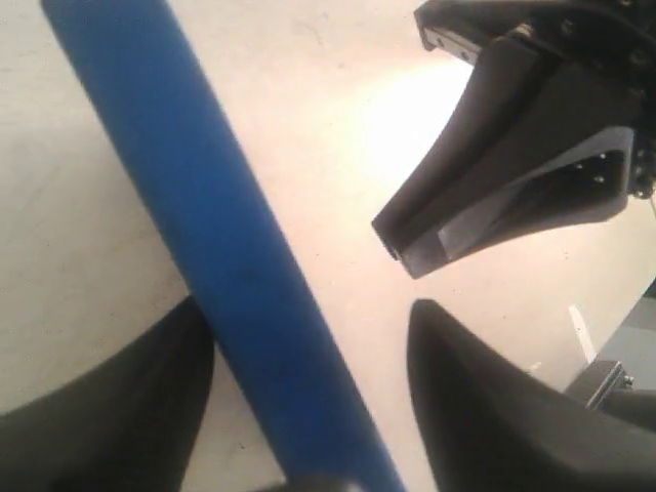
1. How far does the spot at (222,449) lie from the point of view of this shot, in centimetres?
That's 23.7 cm.
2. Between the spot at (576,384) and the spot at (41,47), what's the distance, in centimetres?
I'd say 47.4 cm.
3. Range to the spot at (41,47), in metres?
The depth is 0.229 m.
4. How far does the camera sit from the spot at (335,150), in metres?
0.330 m or so.
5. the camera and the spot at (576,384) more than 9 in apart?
yes
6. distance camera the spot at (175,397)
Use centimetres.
About 9.0 cm from the camera.
